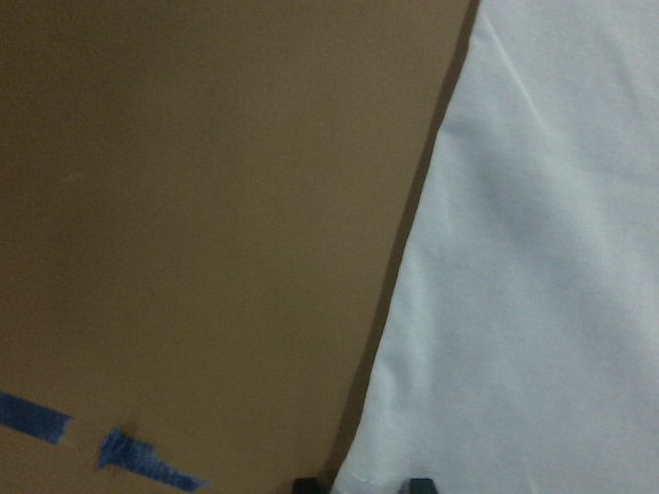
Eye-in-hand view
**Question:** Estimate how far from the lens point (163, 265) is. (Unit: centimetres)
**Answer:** 15.5 centimetres

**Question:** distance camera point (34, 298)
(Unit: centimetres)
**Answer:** 15.4 centimetres

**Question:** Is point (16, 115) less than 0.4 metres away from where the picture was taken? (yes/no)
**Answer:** Yes

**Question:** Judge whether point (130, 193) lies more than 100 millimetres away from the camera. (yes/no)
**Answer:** Yes

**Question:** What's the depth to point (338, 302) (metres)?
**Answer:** 0.155 metres

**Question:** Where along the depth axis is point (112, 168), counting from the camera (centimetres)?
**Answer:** 15.6 centimetres

